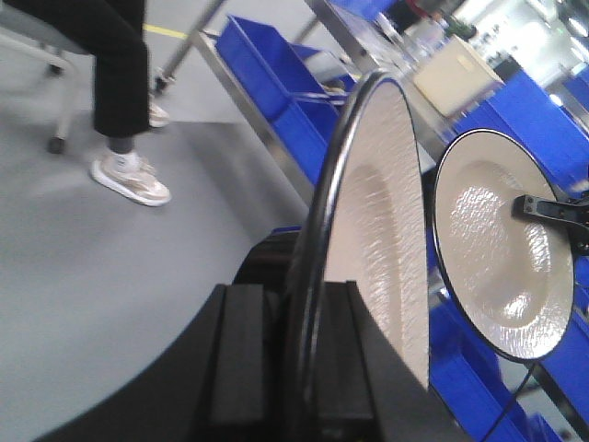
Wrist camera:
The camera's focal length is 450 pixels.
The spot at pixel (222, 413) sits 7 cm from the camera.
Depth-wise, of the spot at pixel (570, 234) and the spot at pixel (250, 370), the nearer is the spot at pixel (250, 370).
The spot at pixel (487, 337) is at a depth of 39 cm.
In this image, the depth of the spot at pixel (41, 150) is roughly 151 cm.
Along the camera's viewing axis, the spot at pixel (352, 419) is 7 cm out.
